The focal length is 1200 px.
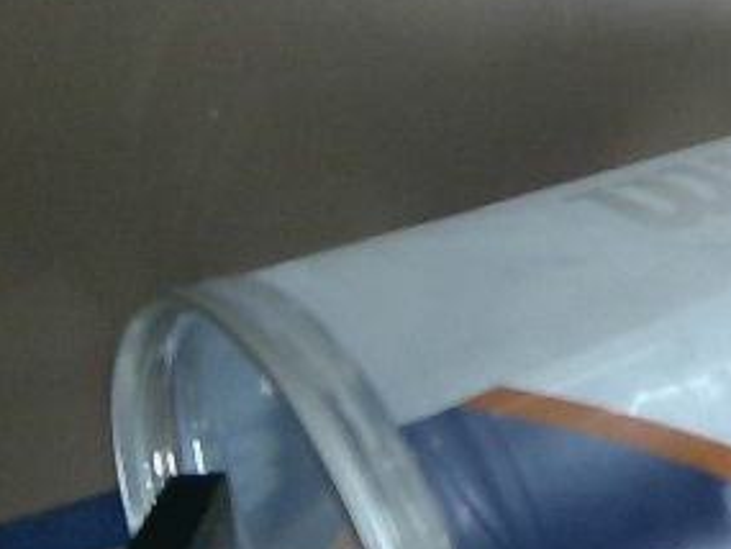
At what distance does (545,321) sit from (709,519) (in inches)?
1.20

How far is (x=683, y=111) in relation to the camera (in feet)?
0.74

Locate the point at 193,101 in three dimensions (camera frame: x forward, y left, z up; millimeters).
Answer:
(169, 24, 24)

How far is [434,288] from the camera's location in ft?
0.47

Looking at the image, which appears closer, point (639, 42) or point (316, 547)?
point (316, 547)

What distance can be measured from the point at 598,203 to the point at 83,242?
0.232 ft

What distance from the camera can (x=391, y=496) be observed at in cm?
12.3

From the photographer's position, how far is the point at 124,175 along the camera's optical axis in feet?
0.55

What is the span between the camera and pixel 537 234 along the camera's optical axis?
157 mm

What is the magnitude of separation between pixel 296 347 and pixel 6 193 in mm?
51

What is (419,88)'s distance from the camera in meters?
0.19

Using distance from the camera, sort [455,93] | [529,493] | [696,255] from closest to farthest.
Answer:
1. [529,493]
2. [696,255]
3. [455,93]

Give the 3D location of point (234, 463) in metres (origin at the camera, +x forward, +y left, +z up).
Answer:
(0.166, 0.017, -0.025)

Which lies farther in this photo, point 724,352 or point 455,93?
point 455,93

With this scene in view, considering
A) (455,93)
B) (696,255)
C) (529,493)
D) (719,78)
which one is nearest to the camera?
(529,493)

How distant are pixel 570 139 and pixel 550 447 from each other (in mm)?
92

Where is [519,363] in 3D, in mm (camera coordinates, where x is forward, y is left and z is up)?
(137, -18, -10)

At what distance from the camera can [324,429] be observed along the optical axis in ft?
0.41

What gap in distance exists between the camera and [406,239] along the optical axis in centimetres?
15.6

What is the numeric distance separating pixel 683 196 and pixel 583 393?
44mm

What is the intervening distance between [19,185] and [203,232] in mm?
28

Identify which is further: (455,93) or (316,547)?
(455,93)

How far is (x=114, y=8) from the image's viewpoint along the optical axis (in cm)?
15.9
